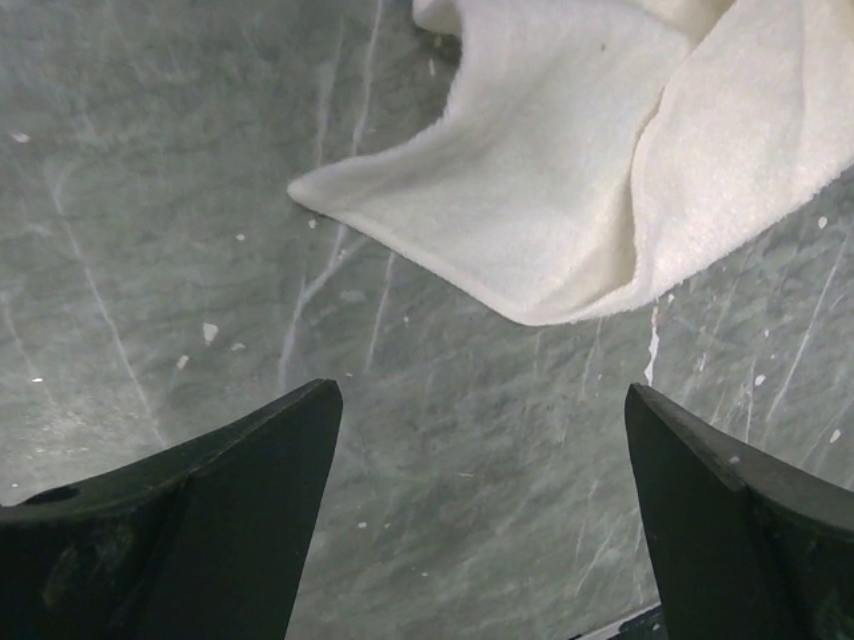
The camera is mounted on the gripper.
I need to move sideways to line up with the towel at (653, 120), and the move is seven centimetres to the right.
Along the gripper's pointing direction, the towel at (653, 120) lies ahead of the fingertips by fourteen centimetres.
